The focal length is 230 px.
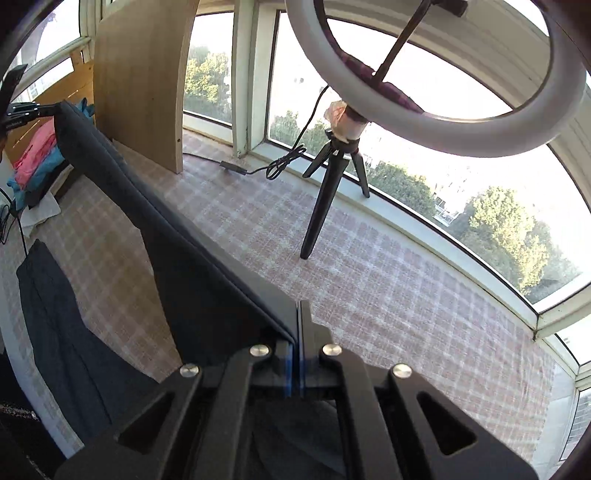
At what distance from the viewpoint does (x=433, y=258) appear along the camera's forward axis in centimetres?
37.1

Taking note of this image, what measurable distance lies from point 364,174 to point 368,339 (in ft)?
0.780

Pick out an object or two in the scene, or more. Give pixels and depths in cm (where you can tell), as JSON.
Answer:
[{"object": "trousers", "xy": [192, 258]}, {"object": "tripod", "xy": [332, 177], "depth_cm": 26.4}]

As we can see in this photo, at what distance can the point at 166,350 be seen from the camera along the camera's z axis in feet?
0.785

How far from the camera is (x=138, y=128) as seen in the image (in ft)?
1.247

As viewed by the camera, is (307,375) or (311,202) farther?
(311,202)

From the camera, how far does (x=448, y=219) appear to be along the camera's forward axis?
353 millimetres

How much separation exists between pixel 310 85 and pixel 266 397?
40.1 centimetres

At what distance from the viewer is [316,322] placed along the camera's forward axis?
289 millimetres

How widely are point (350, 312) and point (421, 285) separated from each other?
143 millimetres

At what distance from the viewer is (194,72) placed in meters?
0.362

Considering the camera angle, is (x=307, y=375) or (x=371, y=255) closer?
(x=307, y=375)

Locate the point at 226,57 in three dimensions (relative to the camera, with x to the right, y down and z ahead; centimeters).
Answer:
(-13.1, -35.9, 31.0)

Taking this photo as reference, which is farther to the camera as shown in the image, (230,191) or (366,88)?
(230,191)

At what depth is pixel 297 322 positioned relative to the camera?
0.103 meters

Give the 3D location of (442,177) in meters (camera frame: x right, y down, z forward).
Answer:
(0.241, -0.113, 0.309)

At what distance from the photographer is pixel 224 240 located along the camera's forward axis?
33.6 centimetres

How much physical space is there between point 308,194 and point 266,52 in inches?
10.58
